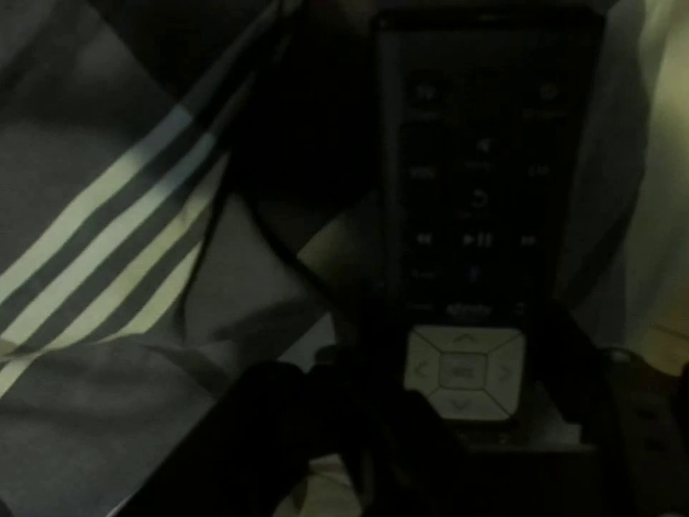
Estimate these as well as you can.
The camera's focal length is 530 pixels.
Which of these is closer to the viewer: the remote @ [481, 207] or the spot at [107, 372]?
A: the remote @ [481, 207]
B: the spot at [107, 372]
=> A
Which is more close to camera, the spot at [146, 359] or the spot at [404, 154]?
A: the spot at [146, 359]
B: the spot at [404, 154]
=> B
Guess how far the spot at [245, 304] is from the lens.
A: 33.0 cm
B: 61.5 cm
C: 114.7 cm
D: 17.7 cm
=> D
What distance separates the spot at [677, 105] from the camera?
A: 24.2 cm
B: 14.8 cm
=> A
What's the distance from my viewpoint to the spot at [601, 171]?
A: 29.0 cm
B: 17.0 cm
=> B
